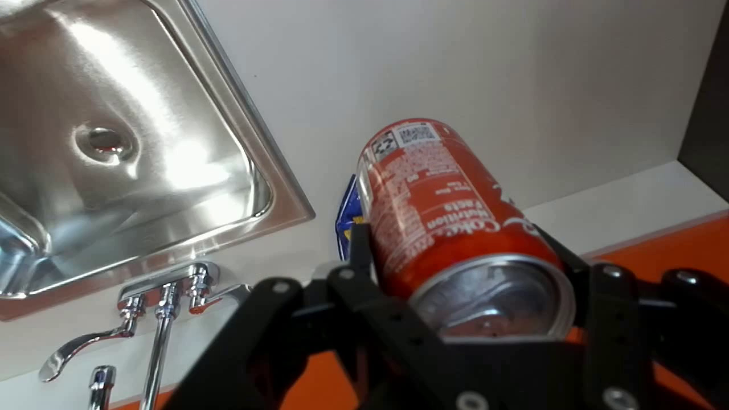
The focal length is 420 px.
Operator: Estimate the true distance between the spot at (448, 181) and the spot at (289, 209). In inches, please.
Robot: 17.1 in.
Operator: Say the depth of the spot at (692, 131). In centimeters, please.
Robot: 58.4 cm.
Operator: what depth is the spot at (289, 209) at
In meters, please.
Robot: 0.555 m.
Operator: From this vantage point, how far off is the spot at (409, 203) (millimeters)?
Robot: 139 mm.
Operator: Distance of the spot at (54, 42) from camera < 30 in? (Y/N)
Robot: Y.
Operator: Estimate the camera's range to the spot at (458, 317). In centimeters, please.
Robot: 12.3 cm.
